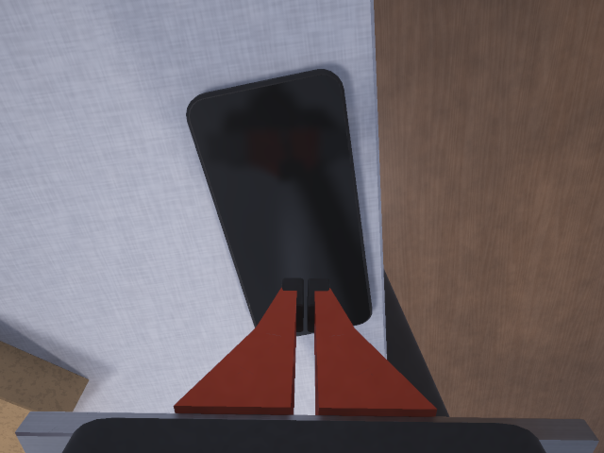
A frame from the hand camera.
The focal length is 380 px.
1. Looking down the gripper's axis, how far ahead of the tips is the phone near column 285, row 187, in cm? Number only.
6.5
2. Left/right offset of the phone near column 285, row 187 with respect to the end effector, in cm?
1.1 left
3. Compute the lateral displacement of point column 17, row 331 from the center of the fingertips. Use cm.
18.1 left
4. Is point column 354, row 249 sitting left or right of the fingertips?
right
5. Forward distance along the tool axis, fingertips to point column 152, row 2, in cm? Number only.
6.8
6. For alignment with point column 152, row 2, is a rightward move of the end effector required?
No.
